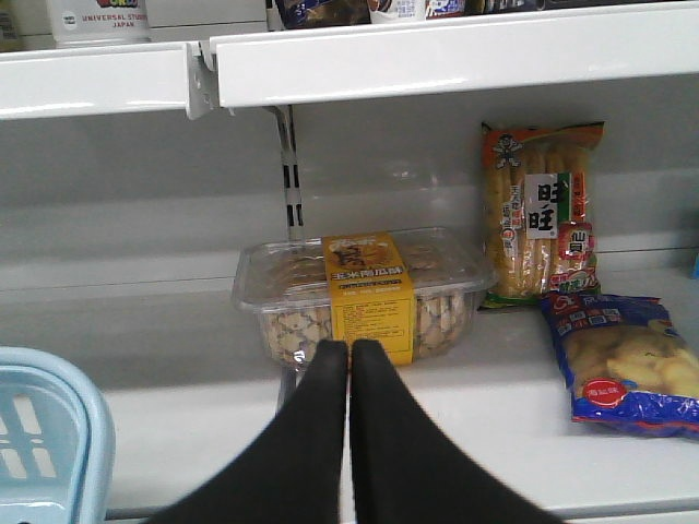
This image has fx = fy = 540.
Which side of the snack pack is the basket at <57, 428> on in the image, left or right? Left
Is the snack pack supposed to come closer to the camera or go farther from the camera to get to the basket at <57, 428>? Closer
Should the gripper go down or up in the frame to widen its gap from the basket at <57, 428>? Up
